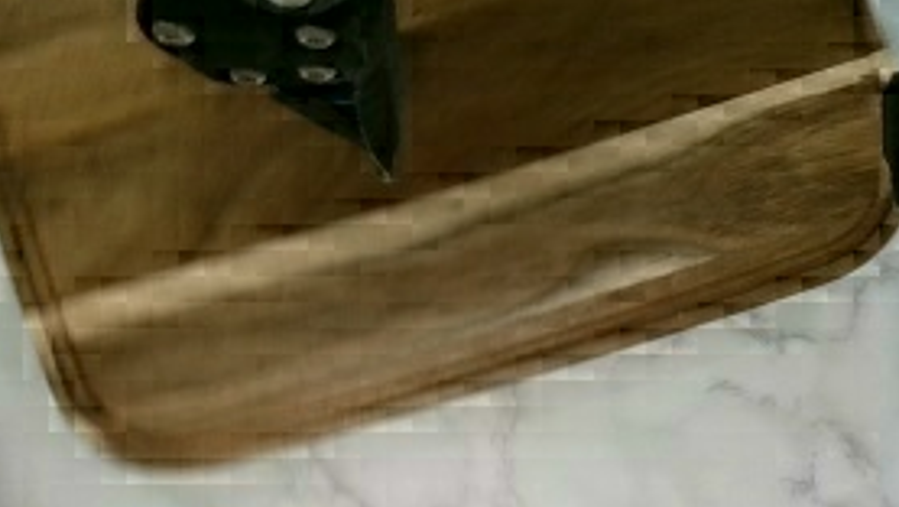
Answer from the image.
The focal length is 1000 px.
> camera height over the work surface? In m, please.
0.449
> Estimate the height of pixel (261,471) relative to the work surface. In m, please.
0.000
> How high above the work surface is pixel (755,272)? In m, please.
0.015
